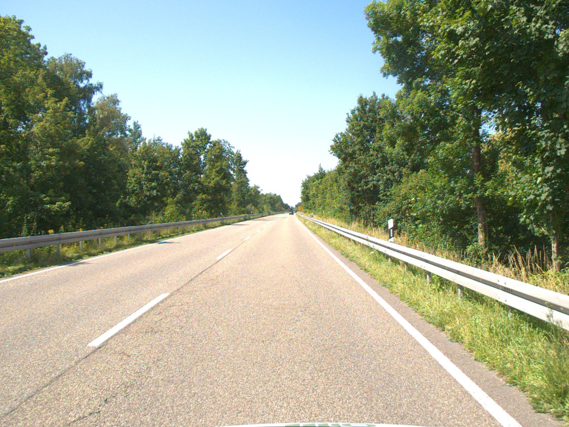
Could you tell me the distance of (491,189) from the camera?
68.9ft

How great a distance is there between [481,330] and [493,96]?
1007 cm

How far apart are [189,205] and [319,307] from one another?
63.4 meters

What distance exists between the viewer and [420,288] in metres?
10.3

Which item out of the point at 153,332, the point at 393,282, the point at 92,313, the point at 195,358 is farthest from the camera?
the point at 393,282

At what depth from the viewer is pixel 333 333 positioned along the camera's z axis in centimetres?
736

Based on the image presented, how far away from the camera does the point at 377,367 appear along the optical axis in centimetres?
580

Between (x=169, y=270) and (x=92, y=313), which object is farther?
(x=169, y=270)

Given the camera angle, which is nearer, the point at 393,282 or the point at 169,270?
the point at 393,282

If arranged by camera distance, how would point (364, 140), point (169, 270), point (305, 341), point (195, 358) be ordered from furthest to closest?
point (364, 140) → point (169, 270) → point (305, 341) → point (195, 358)

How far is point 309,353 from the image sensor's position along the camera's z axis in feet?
20.6

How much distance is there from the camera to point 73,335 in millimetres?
7133

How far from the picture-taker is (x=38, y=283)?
12.3 m

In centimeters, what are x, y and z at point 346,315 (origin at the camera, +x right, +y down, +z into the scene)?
(93, 146, 857)

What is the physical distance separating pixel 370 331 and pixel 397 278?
14.4 feet

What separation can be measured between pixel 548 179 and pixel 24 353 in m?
11.3

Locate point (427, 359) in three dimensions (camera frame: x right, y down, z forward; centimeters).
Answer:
(151, 147, 604)

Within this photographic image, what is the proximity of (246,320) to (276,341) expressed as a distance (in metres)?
1.38

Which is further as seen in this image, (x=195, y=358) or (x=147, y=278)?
(x=147, y=278)

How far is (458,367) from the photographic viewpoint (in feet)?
18.8

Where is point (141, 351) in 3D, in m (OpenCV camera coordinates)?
(-1.57, 1.45, 6.37)

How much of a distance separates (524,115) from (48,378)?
38.5 ft

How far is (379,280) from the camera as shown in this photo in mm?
12775
